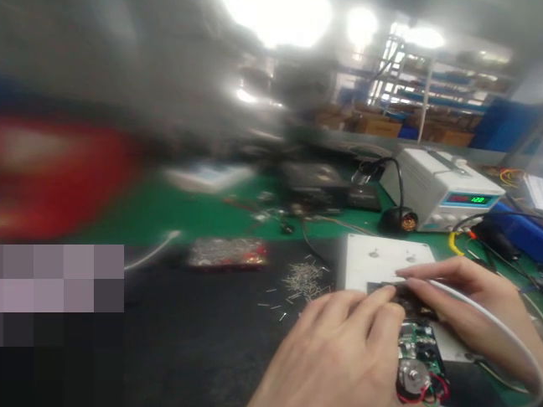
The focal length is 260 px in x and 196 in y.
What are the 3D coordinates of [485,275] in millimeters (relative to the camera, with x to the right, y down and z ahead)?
(178, 80, 177)

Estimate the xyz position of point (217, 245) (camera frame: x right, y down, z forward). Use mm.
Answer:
(-72, 81, 406)

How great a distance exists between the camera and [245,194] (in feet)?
1.825

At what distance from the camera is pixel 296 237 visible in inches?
17.50

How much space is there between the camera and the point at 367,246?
1.052 ft

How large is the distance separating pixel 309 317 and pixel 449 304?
0.394 ft

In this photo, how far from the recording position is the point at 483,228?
0.458 metres

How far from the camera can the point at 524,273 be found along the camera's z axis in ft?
1.142

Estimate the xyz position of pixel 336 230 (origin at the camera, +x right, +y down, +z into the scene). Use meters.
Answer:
(0.114, 0.065, 0.465)

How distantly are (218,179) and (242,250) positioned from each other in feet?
0.827

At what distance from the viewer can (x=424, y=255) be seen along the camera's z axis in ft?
0.990

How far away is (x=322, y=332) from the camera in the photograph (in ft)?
0.565

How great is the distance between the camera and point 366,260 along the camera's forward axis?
29.8 cm

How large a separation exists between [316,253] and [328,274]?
0.054 meters

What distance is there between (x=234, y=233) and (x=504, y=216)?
549mm

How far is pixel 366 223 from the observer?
493 millimetres
